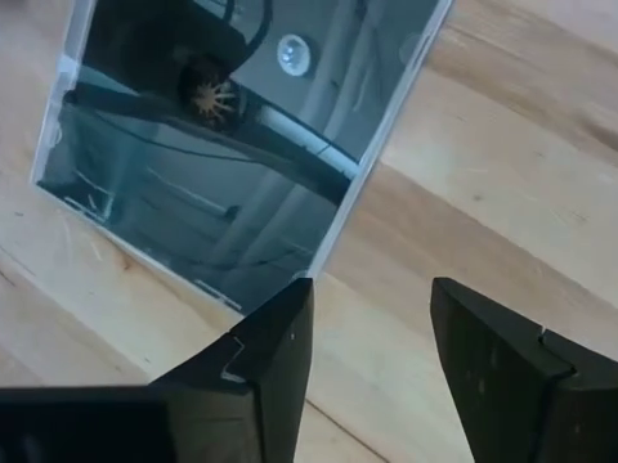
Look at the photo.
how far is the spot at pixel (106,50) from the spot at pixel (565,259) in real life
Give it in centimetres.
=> Around 18.0 cm.
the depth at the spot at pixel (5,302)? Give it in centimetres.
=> Around 21.6 cm.
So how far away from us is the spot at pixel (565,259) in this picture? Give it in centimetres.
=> Around 12.0 cm.
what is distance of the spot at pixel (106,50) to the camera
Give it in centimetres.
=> Around 16.7 cm.
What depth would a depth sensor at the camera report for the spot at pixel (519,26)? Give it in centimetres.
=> Around 11.4 cm.
